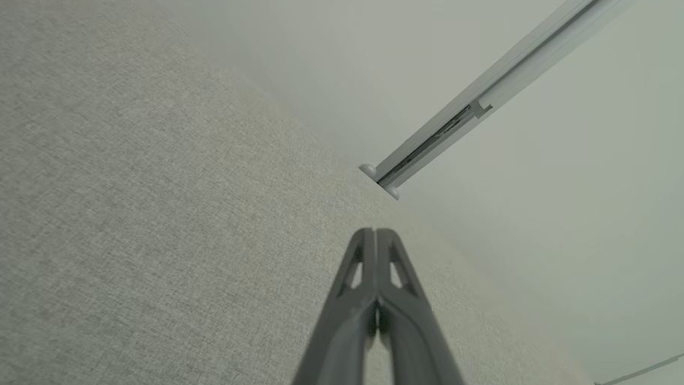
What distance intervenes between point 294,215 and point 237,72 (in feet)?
0.644

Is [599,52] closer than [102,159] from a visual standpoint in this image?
No

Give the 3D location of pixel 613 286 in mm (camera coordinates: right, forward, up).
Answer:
(720, 879, -249)

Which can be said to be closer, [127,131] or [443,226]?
[127,131]

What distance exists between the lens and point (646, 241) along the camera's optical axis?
795 millimetres

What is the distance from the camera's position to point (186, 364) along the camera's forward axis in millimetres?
177

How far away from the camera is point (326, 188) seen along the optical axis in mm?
362

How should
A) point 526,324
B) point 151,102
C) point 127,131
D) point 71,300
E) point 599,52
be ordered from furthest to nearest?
point 599,52, point 526,324, point 151,102, point 127,131, point 71,300

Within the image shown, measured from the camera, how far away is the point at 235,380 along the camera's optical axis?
7.36 inches

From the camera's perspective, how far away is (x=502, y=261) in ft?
2.914

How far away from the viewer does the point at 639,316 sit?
92.0 cm

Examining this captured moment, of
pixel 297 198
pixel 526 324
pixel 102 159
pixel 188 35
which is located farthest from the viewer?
pixel 526 324

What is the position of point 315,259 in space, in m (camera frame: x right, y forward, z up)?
(-0.019, 0.282, -0.051)

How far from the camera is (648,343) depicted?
968 mm

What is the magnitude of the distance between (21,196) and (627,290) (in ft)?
3.845

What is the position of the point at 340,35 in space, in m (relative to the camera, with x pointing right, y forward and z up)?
(0.001, 0.675, 0.281)

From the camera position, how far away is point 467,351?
34.6 centimetres

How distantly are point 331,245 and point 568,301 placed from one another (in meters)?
0.922

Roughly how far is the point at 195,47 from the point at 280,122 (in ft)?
0.347

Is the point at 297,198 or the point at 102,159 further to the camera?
the point at 297,198

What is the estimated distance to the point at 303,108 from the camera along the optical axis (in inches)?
29.81

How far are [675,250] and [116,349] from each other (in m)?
1.114

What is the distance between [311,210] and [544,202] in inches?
26.48
